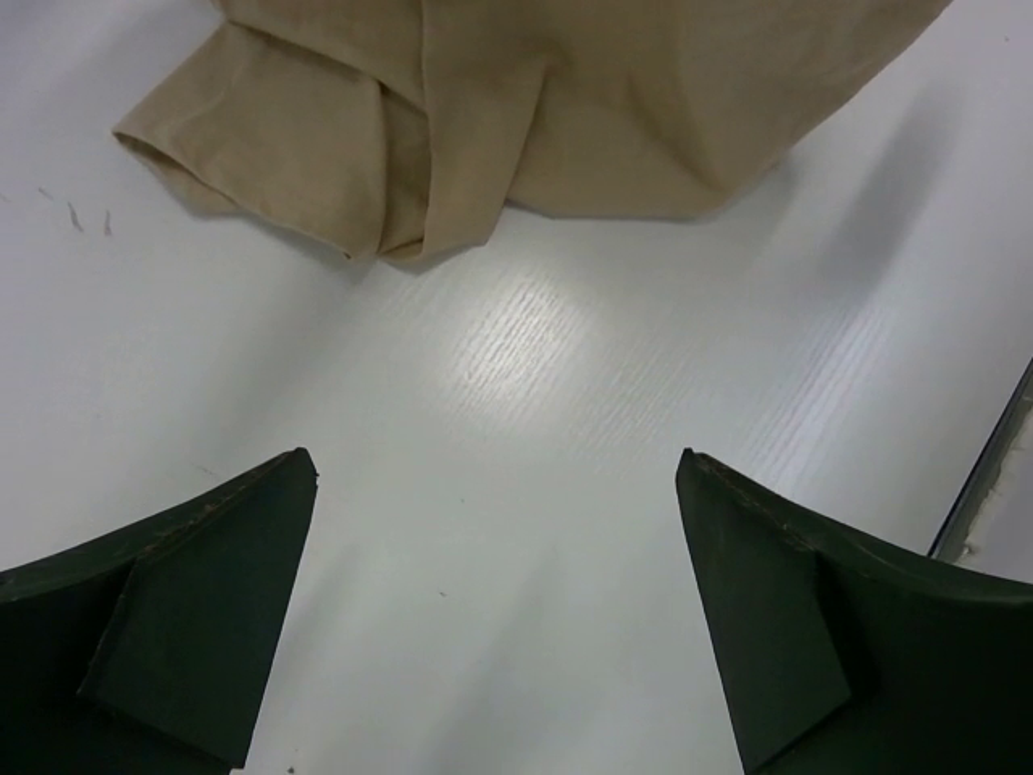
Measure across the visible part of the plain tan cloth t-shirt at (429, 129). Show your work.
True size: about 36.6 cm
Edges: (117, 129), (809, 129)
Size in the image = 809 - 117 = 692 px
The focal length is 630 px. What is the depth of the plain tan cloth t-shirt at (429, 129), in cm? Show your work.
Depth = focal length * true size / size in the image = 630 * 36.6 / 692 = 33.3 cm
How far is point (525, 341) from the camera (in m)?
0.34
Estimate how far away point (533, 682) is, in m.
0.32
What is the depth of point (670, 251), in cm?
35.9
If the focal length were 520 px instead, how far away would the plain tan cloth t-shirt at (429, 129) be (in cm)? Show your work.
Depth = focal length * true size / size in the image = 520 * 36.6 / 692 = 27.5 cm
